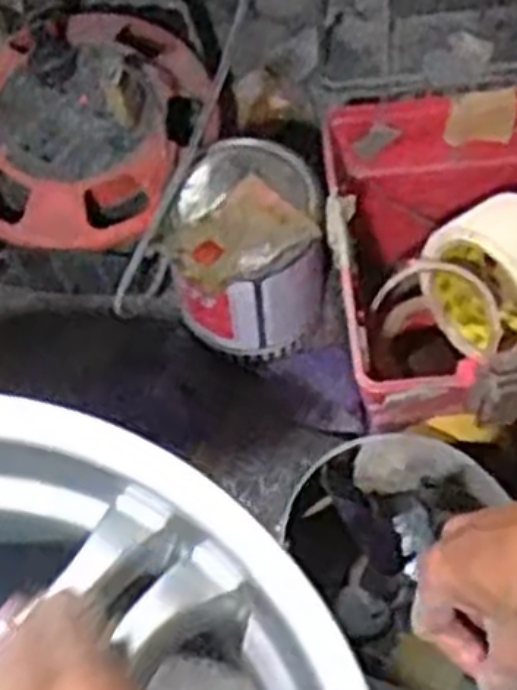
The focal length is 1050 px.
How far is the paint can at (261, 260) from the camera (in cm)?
71.2
